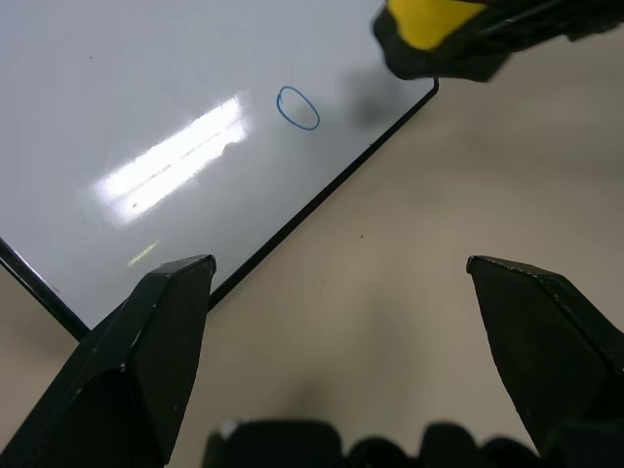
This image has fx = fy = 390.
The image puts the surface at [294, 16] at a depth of 222 mm.
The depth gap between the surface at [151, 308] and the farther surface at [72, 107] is 80 mm.
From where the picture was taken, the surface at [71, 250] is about 138 mm away.
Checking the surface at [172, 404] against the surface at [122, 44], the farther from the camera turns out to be the surface at [122, 44].
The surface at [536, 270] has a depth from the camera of 81 mm.
